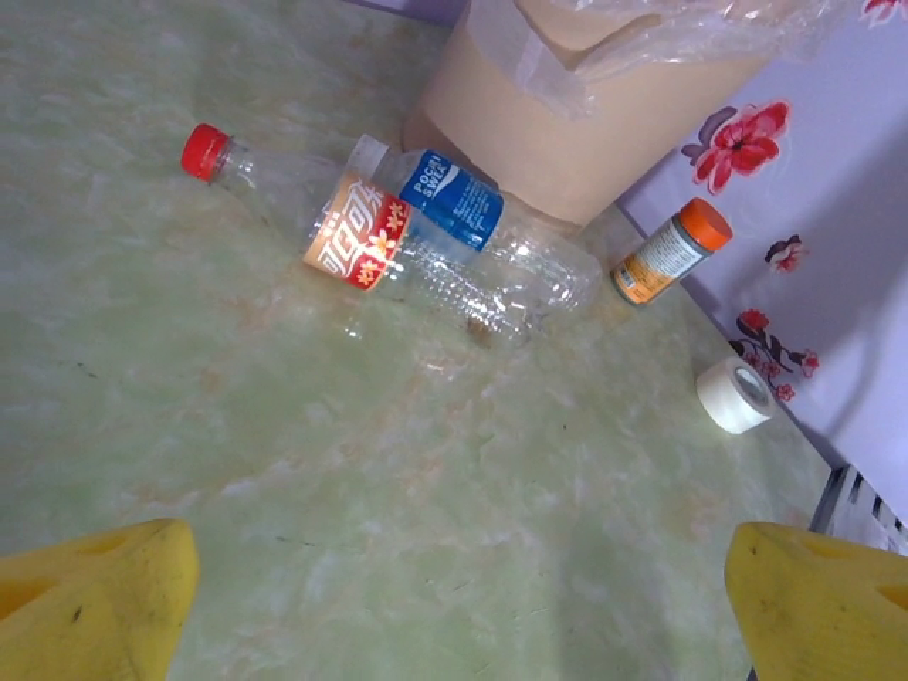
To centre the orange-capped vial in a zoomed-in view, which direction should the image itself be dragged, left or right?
left
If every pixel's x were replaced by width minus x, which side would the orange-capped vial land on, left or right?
left
